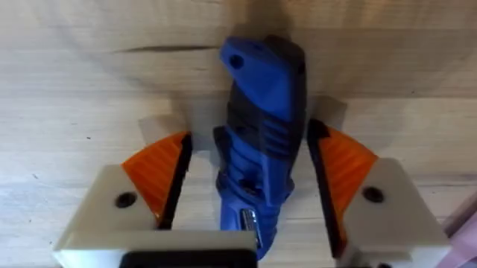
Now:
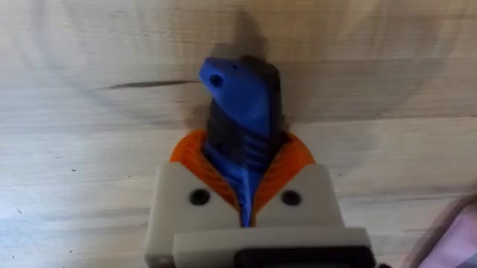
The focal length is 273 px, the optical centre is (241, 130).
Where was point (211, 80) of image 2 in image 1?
moved
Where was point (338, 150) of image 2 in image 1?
[365, 129]
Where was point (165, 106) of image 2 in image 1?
[184, 73]
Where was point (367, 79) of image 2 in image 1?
[407, 51]
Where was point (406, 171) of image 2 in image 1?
[436, 155]
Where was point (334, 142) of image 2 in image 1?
[361, 120]
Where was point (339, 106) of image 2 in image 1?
[371, 80]
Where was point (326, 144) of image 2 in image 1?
[352, 122]
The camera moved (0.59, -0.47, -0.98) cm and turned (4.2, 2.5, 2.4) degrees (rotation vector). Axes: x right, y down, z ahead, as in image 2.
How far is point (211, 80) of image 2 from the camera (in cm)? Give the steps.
Same point in image 1: it moved, so can't triangulate
Estimated depth ≈ 14.7 cm
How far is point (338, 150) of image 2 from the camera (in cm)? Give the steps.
Same point in image 1: (365, 129)
Lens distortion: small
Without the rotation = (365, 129) rotated by (-4.2, -2.5, -2.4) degrees = (351, 144)
Disparity in x = 351 − 338 = 13 px
Pixels from centre = 351 − 241 = 110 px
Depth = (focal length × move right − pixels from centre × move ahead) / disparity = (273 × 0.59 − 110 × (-0.98)) / 13 = (161.07 − (-107.8)) / 13 = 268.87 / 13 = 20.7 cm
